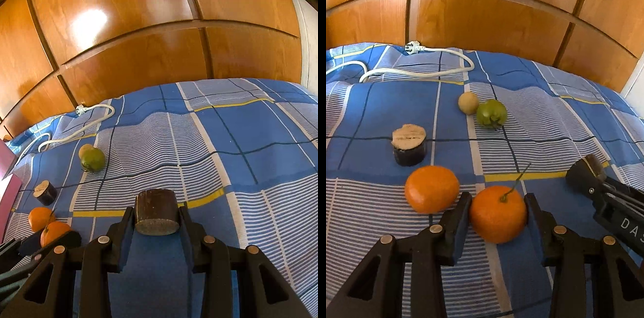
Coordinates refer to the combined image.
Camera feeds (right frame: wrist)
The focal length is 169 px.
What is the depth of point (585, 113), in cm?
26.9
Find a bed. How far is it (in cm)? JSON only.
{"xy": [369, 104], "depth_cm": 15.5}
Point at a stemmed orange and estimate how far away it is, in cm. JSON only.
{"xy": [498, 214], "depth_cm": 9.5}
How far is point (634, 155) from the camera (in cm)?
23.4
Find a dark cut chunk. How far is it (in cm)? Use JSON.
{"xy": [409, 148], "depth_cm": 11.7}
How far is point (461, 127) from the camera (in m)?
0.176
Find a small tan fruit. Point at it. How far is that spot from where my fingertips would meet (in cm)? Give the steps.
Where the fingertips would meet: at (496, 196), depth ≈ 13.1 cm
Small tan fruit: at (468, 102), depth ≈ 18.3 cm
Forward = object depth − fingertip depth = 18.3 − 13.1 = 5.2 cm
Right of the fingertips ≈ -3.2 cm
Down from the fingertips ≈ -9.0 cm
Distance = √(forward² + right² + down²) = √(5.2² + (-3.2)² + (-9.0)²) = 10.9 cm
